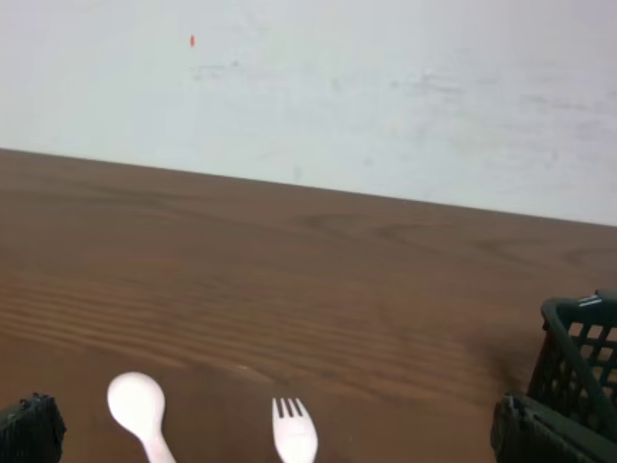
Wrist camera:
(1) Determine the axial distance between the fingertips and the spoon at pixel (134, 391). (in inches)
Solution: 6.2 in
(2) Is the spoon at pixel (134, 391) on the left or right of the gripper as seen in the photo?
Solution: left
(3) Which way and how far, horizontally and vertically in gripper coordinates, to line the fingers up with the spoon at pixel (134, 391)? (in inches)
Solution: left: 3.5 in; down: 5.3 in
